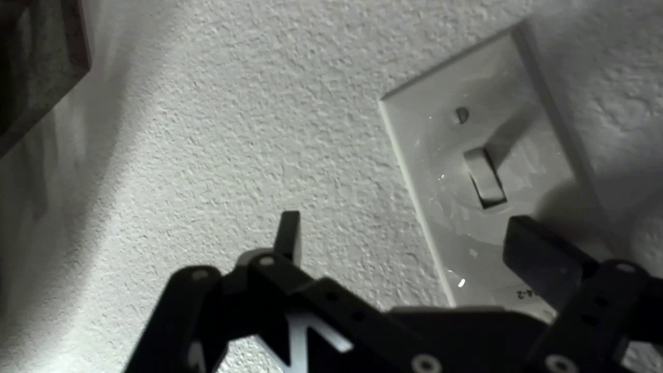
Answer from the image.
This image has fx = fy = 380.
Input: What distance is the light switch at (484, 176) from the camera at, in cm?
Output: The light switch at (484, 176) sits about 16.5 cm away.
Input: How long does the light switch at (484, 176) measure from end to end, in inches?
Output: Best guess, 1.0 in.
